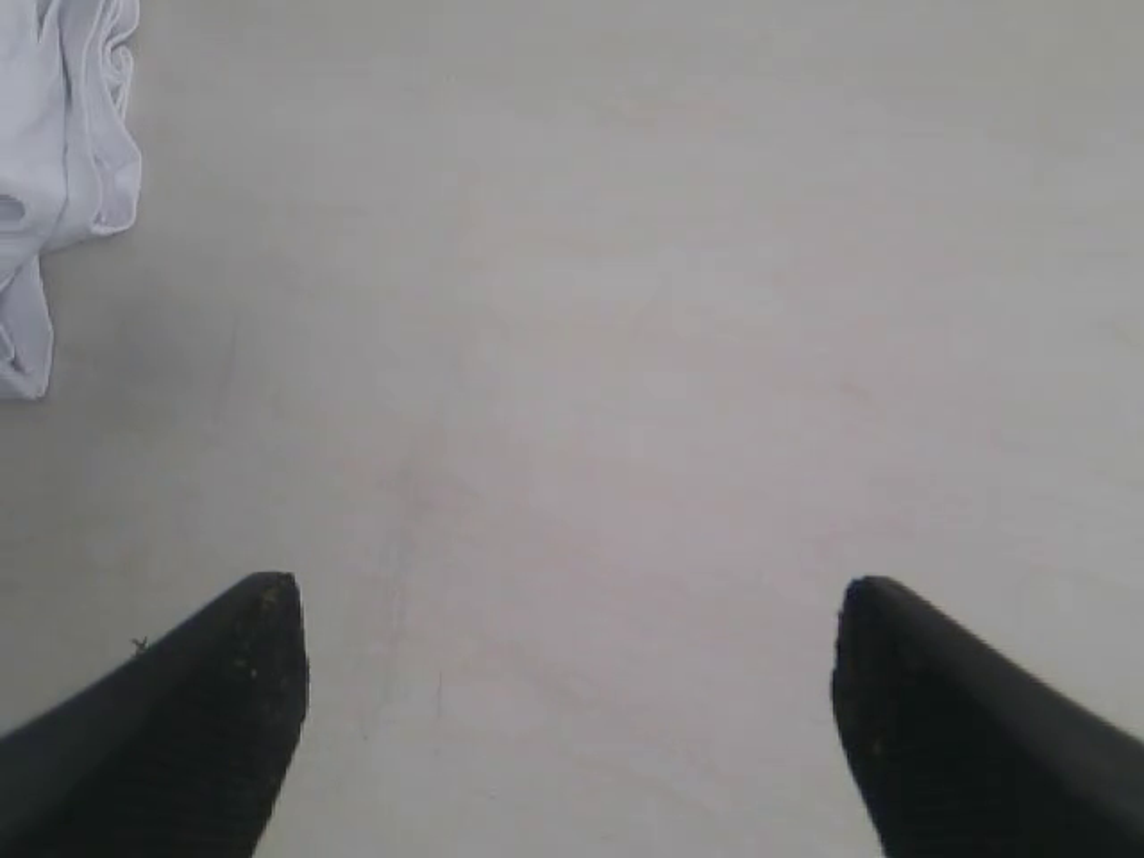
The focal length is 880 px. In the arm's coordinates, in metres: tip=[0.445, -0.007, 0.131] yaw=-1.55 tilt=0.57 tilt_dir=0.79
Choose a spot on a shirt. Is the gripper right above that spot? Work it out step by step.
Shirt: at (54, 161)
Going straight down, the gripper lands at: (770, 530)
Offset right in the picture ≈ -0.290 m
Offset up in the picture ≈ 0.135 m
Picture right, in the arm's axes = (cos(yaw), sin(yaw)) = (cos(-1.55), sin(-1.55)) = (0.021, -1.000)
Picture up, in the arm's axes = (-sin(yaw), cos(yaw)) = (1.000, 0.021)
Move = offset right × picture right + offset up × picture up = -0.290 × (0.021, -1.000) + 0.135 × (1.000, 0.021) = (0.129, 0.293) m
New position = tip + move = (0.445, -0.007) + (0.129, 0.293) = (0.574, 0.286) m
Distance to move = √(0.129² + 0.293²) = 0.320 m
Lined up (within 0.02 m)? 0.320 ≥ 0.02, so no
